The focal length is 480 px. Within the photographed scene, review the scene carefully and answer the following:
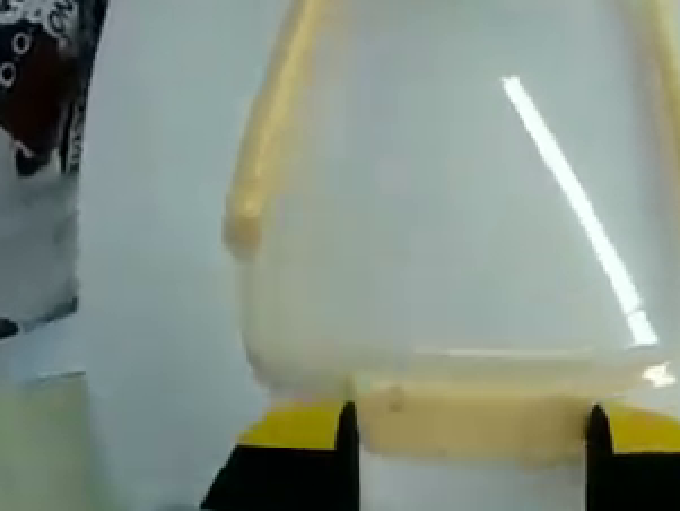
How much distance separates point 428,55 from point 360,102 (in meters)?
0.03

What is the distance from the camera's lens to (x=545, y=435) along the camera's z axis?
0.12m

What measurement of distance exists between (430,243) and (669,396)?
0.09m

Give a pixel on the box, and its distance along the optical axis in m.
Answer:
[471,150], 0.147 m

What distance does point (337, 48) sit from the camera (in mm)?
176

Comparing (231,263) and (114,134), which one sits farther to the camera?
(114,134)

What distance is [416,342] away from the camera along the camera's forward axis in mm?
132

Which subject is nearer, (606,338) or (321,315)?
(606,338)

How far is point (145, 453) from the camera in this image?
141mm

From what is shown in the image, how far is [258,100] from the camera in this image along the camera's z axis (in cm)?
17.6

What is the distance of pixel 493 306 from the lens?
13.0 cm

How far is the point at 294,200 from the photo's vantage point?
15.6 cm

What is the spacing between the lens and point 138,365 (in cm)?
15.1

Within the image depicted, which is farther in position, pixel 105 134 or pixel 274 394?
pixel 105 134

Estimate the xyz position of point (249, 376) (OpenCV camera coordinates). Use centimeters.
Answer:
(-2.9, 3.6, 14.1)

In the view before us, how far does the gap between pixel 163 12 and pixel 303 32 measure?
0.301 ft

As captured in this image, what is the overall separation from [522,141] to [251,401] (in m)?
0.12

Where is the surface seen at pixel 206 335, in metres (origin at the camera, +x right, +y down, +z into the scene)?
(-0.044, 0.026, 0.148)
